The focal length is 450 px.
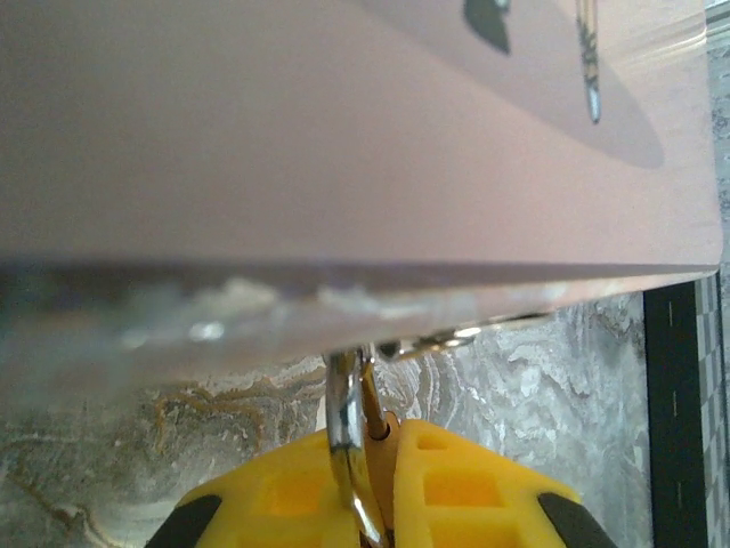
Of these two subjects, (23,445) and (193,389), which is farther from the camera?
(193,389)

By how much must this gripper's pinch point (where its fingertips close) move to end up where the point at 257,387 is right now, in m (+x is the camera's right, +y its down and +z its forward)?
(-0.030, -0.006, 0.020)

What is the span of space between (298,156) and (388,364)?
0.406 ft

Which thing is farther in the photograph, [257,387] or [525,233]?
[257,387]

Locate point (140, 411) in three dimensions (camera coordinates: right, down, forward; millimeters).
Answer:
(-48, 29, 93)

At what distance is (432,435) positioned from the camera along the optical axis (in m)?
0.080

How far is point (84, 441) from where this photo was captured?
0.085m

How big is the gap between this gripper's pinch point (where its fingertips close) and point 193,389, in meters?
0.043

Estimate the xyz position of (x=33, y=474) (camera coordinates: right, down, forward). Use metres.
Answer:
(-0.060, 0.036, 0.079)

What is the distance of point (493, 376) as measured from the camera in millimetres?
202

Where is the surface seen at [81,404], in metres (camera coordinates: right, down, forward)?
(-0.055, 0.025, 0.085)

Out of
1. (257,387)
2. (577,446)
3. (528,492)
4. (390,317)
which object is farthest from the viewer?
(577,446)

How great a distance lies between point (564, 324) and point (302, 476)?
0.235 m

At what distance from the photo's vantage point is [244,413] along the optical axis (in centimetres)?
11.0

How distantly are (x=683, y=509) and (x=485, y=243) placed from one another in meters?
0.482

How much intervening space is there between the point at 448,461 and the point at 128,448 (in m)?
0.065

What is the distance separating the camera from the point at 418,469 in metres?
0.069

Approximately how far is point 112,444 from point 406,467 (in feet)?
0.199

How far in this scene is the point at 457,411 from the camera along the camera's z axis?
18.0 cm

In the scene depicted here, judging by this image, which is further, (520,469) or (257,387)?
(257,387)

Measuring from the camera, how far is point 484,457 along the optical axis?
72 millimetres

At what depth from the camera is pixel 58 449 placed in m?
0.082

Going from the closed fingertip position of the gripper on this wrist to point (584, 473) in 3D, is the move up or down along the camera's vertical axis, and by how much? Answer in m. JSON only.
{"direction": "down", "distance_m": 0.092}

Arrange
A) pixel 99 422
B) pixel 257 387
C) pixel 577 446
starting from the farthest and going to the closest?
pixel 577 446, pixel 257 387, pixel 99 422

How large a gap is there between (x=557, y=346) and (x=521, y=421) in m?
0.059

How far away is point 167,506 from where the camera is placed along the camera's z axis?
9.6cm

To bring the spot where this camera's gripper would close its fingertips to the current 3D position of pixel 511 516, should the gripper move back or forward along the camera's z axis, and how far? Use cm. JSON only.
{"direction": "back", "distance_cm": 3.6}
